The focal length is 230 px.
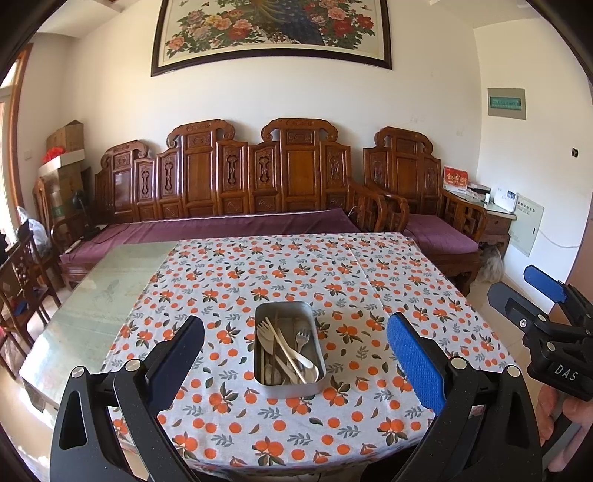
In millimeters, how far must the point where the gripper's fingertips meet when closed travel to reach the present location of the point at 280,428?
300

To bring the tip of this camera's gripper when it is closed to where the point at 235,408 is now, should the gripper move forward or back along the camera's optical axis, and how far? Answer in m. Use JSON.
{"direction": "forward", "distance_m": 0.189}

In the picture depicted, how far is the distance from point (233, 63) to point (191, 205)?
1.086 m

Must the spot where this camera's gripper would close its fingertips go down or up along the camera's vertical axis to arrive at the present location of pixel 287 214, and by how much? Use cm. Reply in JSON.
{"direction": "up", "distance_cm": 27.5}

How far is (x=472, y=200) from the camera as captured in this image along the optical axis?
4.288 feet

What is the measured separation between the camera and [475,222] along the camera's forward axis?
1.186 m

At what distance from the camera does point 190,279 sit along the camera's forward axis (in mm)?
655

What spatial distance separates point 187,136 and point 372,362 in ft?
5.441

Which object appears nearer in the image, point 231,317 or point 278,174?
point 231,317

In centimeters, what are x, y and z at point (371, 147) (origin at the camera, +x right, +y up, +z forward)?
(55.7, 77.5, 148.8)

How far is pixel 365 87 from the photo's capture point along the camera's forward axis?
1.286 m

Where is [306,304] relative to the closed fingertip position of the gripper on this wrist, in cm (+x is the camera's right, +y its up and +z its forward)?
(2.3, -8.0, 36.5)

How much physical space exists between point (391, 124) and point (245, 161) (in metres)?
1.117

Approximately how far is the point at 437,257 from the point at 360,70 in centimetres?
139.0

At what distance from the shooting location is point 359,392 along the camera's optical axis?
0.350m

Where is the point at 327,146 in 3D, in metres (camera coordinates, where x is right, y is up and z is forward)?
(0.210, 0.721, 1.426)

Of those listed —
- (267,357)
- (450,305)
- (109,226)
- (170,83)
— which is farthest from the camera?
(109,226)

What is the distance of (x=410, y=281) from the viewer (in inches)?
25.53

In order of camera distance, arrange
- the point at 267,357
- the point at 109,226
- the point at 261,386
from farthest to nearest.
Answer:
the point at 109,226
the point at 267,357
the point at 261,386

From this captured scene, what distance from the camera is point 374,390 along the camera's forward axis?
0.349 metres

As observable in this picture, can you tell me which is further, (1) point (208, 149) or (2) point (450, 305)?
(1) point (208, 149)

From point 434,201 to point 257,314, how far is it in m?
1.705

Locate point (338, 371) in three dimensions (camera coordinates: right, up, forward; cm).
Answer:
(8.1, -23.1, 39.4)

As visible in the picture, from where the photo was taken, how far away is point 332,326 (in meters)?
0.501

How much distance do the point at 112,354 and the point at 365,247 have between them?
886mm

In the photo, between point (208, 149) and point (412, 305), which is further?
point (208, 149)

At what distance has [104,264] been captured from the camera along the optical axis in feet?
2.302
